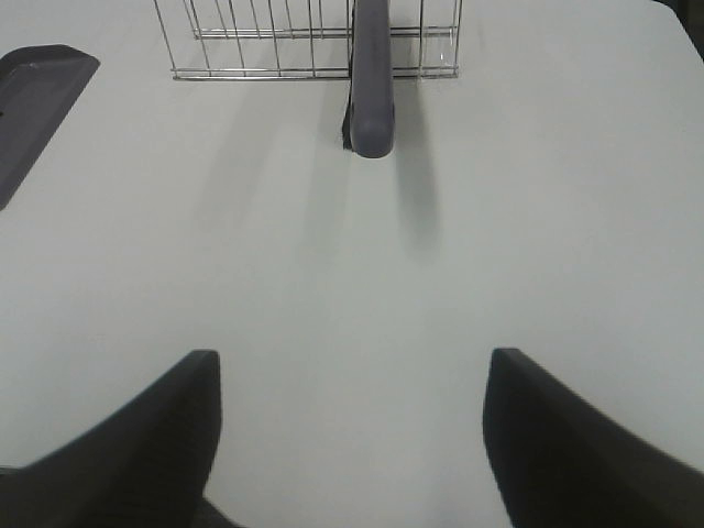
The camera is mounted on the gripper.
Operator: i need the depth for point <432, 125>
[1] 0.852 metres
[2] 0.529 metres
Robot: 2
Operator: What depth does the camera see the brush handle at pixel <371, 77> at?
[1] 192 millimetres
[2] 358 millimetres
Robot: 2
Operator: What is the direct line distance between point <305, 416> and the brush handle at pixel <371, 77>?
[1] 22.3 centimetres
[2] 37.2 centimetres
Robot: 1
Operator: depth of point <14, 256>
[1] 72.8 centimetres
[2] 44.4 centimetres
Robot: 2
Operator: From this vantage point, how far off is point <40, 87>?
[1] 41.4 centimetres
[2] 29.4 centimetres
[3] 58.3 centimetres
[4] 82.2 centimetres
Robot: 3
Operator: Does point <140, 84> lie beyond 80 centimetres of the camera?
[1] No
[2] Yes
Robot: 1
